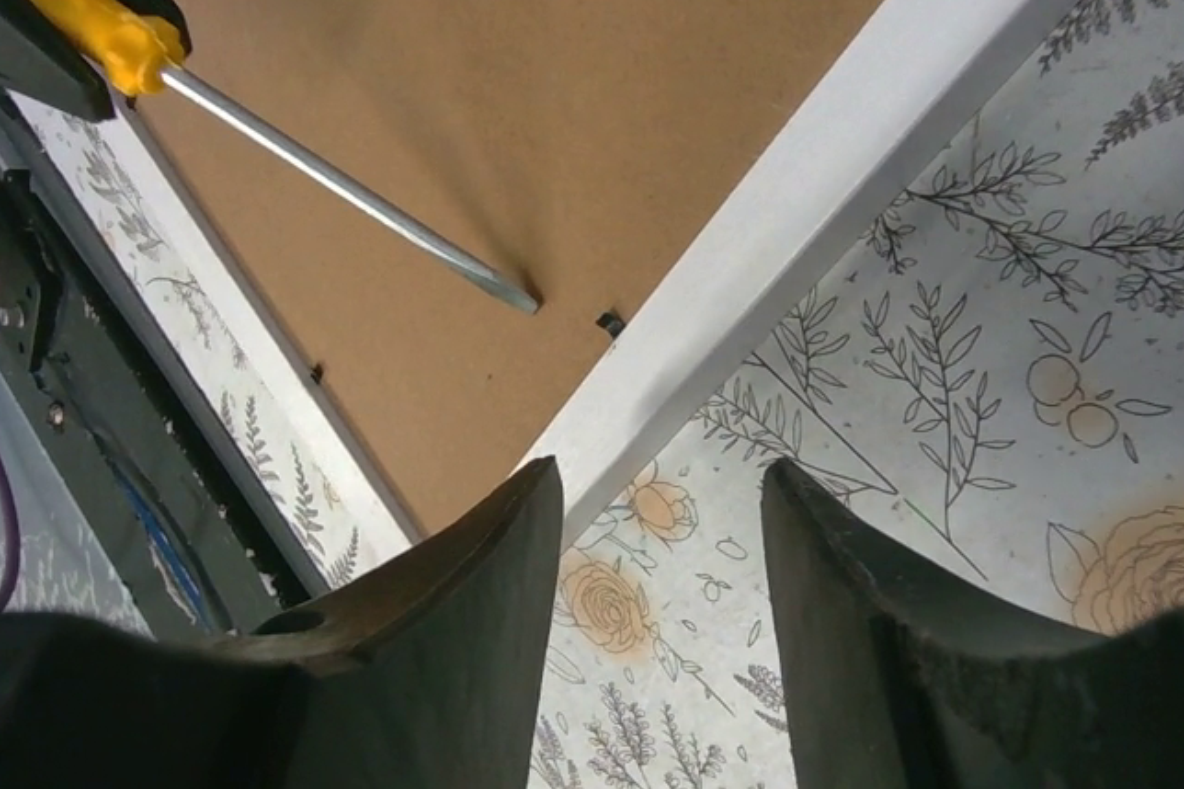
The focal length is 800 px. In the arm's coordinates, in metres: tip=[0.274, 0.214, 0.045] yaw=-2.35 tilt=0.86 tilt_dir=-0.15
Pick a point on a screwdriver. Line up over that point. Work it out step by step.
Screwdriver: pixel (127, 39)
Going straight down, the gripper lands at: (764, 425)
Error right in the image: about -0.103 m
Error up in the image: about 0.083 m
Image right, in the arm's axes = (cos(yaw), sin(yaw)) = (cos(-2.35), sin(-2.35)) = (-0.703, -0.711)
Image up, in the arm's axes = (-sin(yaw), cos(yaw)) = (0.711, -0.703)
Move = error right * image right + error up * image up = -0.103 * (-0.703, -0.711) + 0.083 * (0.711, -0.703) = (0.131, 0.015) m
Goal = tip + move = (0.274, 0.214) + (0.131, 0.015) = (0.405, 0.229) m
Distance to move = sqrt(0.131^2 + 0.015^2) = 0.132 m
Lined up already (within 0.02 m)? 0.132 >= 0.02, so no
